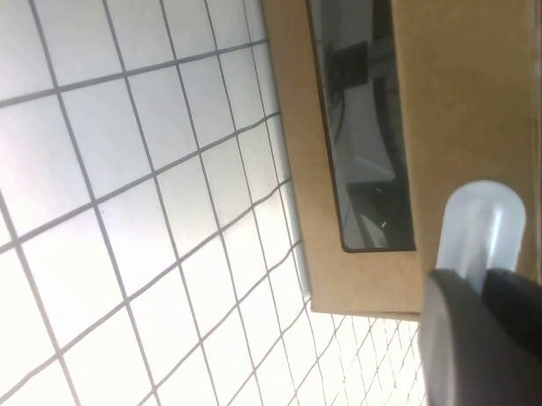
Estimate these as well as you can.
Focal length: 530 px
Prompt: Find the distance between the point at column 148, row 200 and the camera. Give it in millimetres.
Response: about 266 millimetres

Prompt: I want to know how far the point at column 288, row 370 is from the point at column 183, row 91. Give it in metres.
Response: about 0.213 metres

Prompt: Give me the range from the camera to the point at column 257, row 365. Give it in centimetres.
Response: about 34.6 centimetres

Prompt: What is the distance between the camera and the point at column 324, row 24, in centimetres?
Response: about 33.3 centimetres

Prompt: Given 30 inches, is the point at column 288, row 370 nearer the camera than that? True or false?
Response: true

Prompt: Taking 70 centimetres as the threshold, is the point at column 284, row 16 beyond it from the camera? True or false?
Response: false

